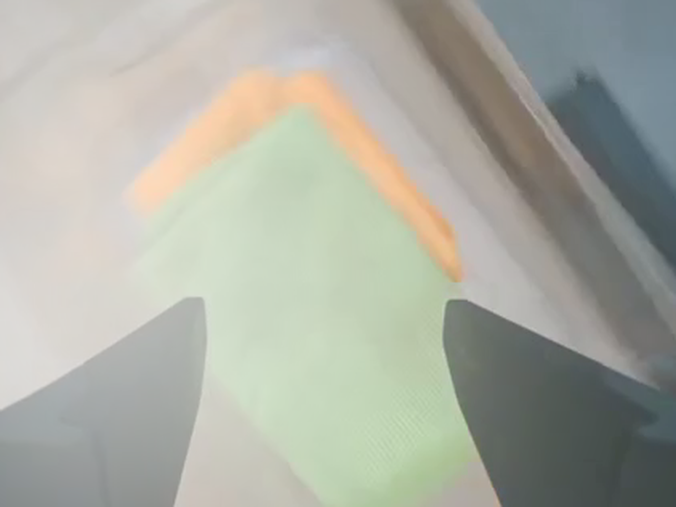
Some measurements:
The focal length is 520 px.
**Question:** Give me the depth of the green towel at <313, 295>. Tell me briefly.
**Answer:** 21.0 centimeters.

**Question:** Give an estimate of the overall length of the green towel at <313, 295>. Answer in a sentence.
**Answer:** I'd guess 15.9 centimeters.

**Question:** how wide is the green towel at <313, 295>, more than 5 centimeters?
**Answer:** Yes.

